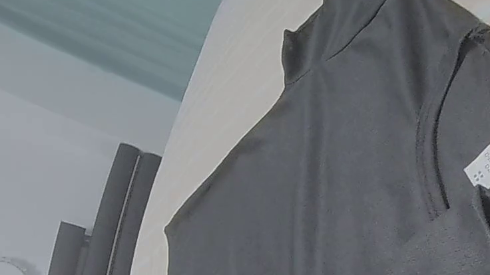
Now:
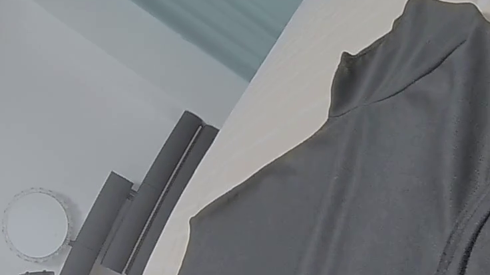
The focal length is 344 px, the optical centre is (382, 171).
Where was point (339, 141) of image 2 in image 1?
[302, 101]
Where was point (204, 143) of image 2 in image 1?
[149, 169]
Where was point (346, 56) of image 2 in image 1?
[288, 33]
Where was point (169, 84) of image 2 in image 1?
[99, 120]
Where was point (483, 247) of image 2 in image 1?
[444, 122]
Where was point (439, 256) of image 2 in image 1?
[414, 140]
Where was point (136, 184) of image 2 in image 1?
[89, 228]
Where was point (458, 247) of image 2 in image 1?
[426, 128]
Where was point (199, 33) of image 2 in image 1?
[118, 62]
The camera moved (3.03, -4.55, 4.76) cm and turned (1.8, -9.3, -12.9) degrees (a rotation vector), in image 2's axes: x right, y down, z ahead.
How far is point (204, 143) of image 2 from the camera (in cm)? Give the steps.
Same point in image 1: (149, 169)
Lens distortion: too large to triangulate
Depth ≈ 220.8 cm
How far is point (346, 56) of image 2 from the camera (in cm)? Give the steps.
Same point in image 1: (288, 33)
Lens distortion: too large to triangulate
Depth ≈ 37.8 cm
